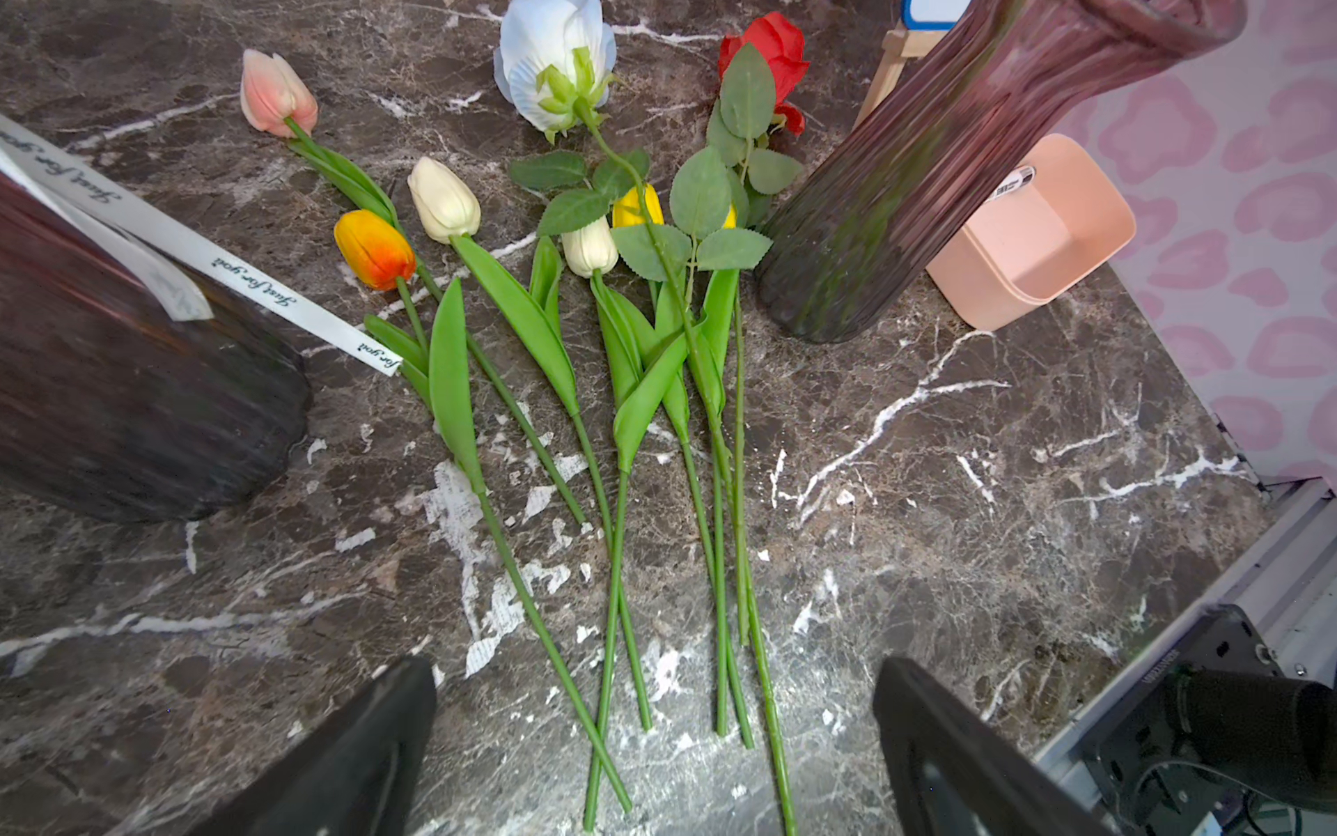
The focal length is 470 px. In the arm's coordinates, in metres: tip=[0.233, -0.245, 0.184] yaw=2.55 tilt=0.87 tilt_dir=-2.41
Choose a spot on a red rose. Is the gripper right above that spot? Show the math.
Red rose: at (774, 50)
Spot straight below the gripper: (561, 636)
Offset right in the image ≈ 0.123 m
Offset up in the image ≈ 0.379 m
Image right, in the arm's axes = (cos(yaw), sin(yaw)) = (cos(2.55), sin(2.55)) = (-0.830, 0.558)
Image up, in the arm's axes = (-sin(yaw), cos(yaw)) = (-0.558, -0.830)
Move = offset right × image right + offset up × image up = 0.123 × (-0.830, 0.558) + 0.379 × (-0.558, -0.830) = (-0.314, -0.246) m
New position = tip + move = (0.233, -0.245) + (-0.314, -0.246) = (-0.081, -0.491) m
Length of the move = √((-0.314)² + (-0.246)²) = 0.399 m
Lined up (within 0.02 m)? 0.399 ≥ 0.02, so no
